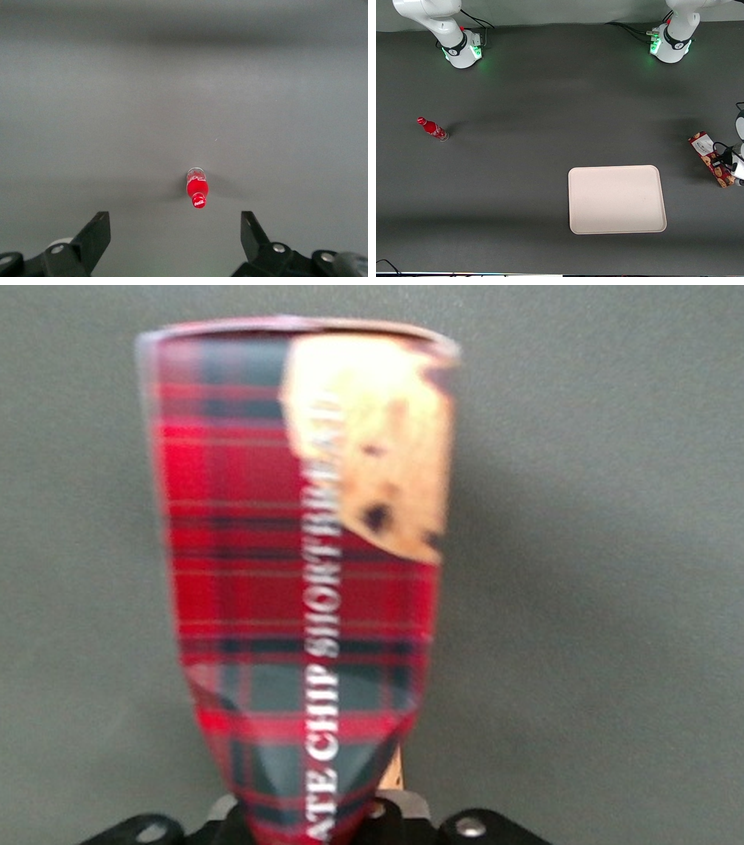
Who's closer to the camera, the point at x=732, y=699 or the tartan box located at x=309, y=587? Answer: the tartan box located at x=309, y=587
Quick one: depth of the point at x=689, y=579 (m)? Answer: 0.144 m
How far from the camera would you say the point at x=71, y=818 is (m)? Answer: 0.172 m
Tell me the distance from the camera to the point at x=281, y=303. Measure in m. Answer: 0.133 m
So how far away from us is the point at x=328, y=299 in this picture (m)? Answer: 0.133 m
